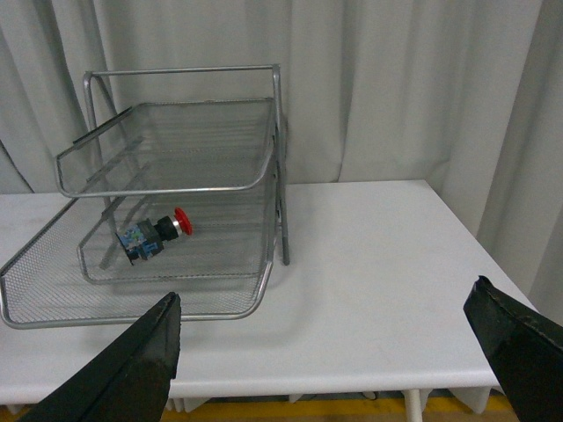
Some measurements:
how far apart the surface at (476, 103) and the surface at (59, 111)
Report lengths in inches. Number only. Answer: 29.8
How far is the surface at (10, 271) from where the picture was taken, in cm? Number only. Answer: 33.6
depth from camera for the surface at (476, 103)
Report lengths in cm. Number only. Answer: 62.7
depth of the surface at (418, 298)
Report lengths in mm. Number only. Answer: 462
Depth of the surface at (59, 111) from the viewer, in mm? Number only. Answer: 634
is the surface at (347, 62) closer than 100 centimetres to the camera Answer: Yes.
